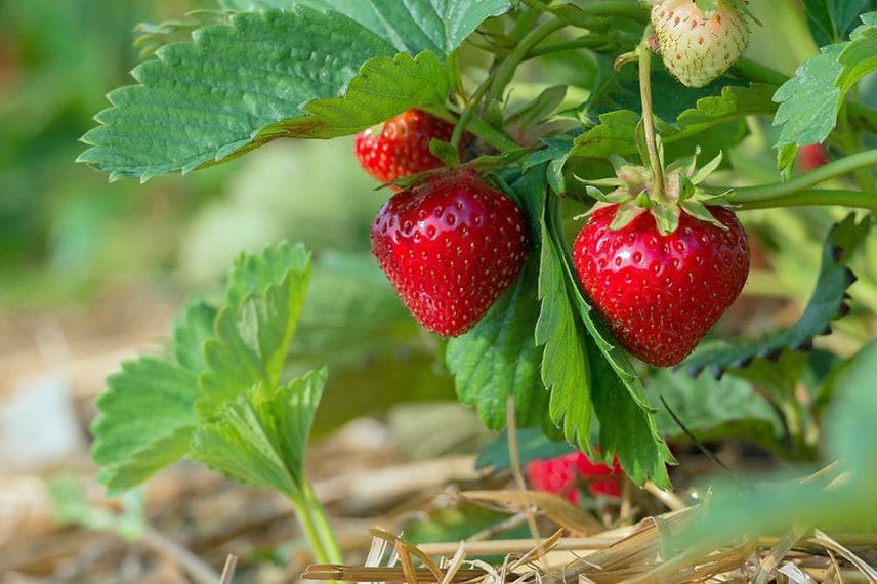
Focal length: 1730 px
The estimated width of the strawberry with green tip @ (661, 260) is 36 millimeters.
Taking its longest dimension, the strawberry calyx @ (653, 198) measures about 29 millimeters.
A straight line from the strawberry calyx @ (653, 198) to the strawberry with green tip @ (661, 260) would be 13 millimeters long.
